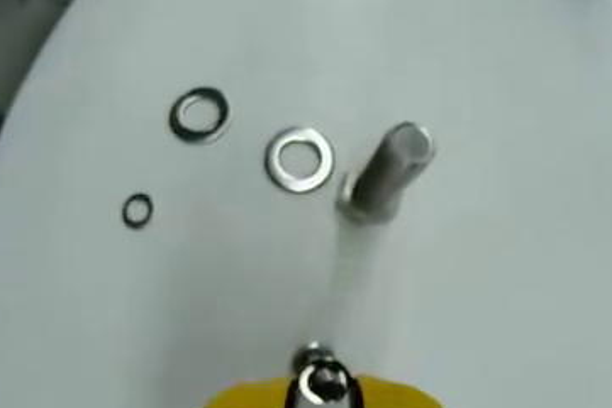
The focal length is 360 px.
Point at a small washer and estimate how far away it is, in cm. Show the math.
Pixel: (289, 137)
Opposite edges: (267, 160), (333, 160)
Size in pixels = 333 - 267 = 66 px
Physical size ~ 3.4 cm
Depth = focal length * physical size / size in pixels = 360 * 3.4 / 66 = 18.5 cm
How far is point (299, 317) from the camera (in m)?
0.166
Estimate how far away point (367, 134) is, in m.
0.192
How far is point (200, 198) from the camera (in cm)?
17.6
